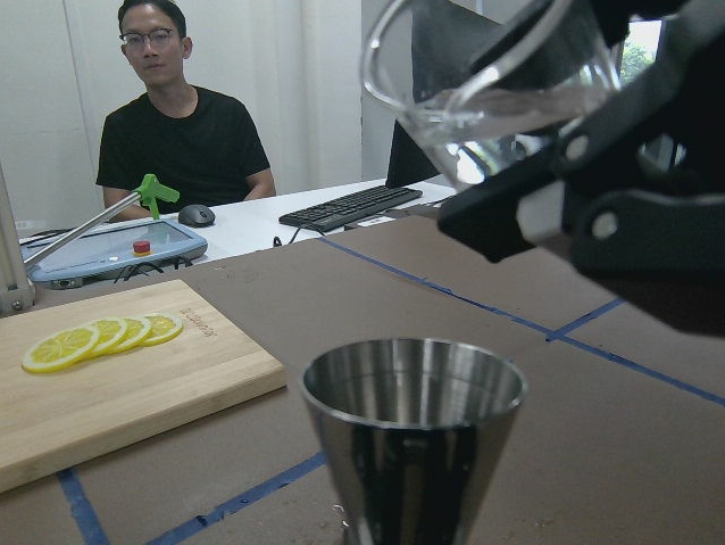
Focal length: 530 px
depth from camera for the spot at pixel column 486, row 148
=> Depth: 12 centimetres.
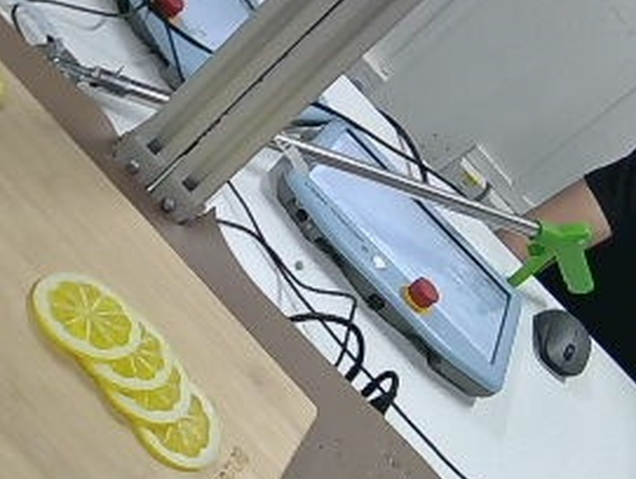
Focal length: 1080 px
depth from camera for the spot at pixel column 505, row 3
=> Depth: 252 centimetres.
